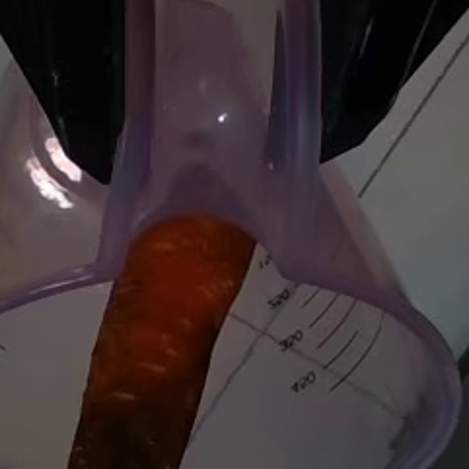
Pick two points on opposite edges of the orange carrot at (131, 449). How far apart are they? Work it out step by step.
True size ~ 1.4 cm
Opposite edges: (77, 431), (178, 466)
Size in pixels = sqrt((178 - 77)**2 + (466 - 431)**2) = 107 px
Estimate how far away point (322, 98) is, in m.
0.084
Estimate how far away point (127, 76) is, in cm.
8.5
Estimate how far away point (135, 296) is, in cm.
8.5
